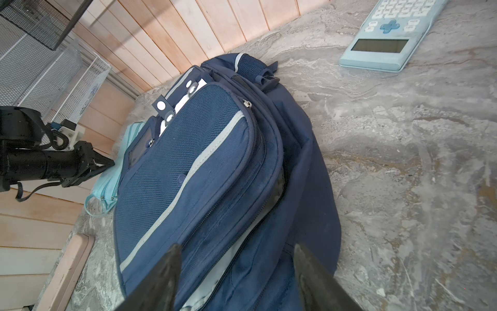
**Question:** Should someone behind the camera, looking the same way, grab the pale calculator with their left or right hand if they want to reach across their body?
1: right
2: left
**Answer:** 2: left

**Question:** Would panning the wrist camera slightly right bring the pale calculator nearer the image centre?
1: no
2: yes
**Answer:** 2: yes

